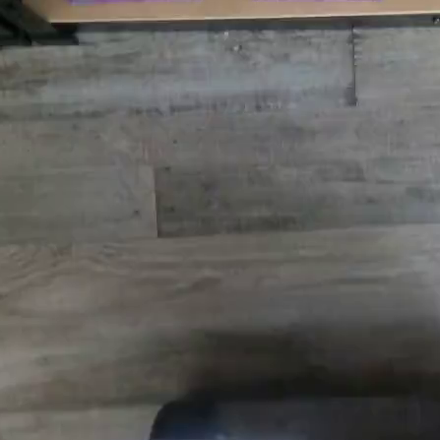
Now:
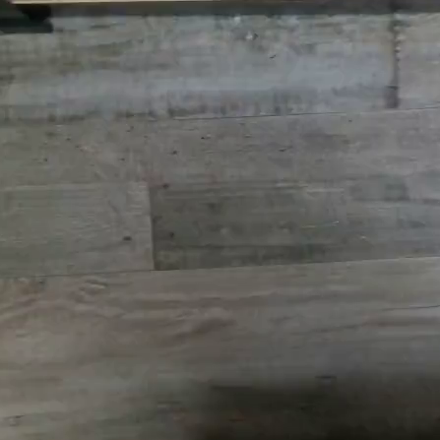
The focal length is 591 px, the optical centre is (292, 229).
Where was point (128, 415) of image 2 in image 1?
[136, 355]
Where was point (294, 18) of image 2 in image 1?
[272, 32]
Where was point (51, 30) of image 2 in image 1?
[77, 42]
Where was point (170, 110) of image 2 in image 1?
[172, 107]
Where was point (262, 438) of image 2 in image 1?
[245, 375]
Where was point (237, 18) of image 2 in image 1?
[226, 33]
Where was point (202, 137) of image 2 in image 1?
[196, 129]
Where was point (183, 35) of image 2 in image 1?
[182, 48]
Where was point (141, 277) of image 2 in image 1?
[147, 242]
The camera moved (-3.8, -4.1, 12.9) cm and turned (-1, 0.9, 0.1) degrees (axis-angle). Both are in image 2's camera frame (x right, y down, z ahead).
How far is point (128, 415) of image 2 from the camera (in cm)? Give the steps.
Same point in image 1: (136, 355)
Lens distortion: small
Corrected for the turn = (136, 355) rotated by (1, -0.9, -0.1) degrees = (127, 345)
Disparity in y = 345 - 415 = -70 px
Pixels from centre = 345 - 229 = 116 px
Depth = (focal length * move down - pixels from centre * move ahead) / disparity = (591 * (-4.1) - 116 * 12.9) / (-70) = (-2423.1 - 1496.4) / (-70) = -3919.5 / (-70) = 56.0 cm
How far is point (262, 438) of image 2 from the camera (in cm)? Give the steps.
Same point in image 1: (245, 375)
Lens distortion: small
Corrected for the turn = (245, 375) rotated by (1, -0.9, -0.1) degrees = (236, 364)
Disparity in y = 364 - 438 = -74 px
Pixels from centre = 364 - 229 = 135 px
Depth = (focal length * move down - pixels from centre * move ahead) / disparity = (591 * (-4.1) - 135 * 12.9) / (-74) = (-2423.1 - 1741.5) / (-74) = -4164.6 / (-74) = 56.3 cm
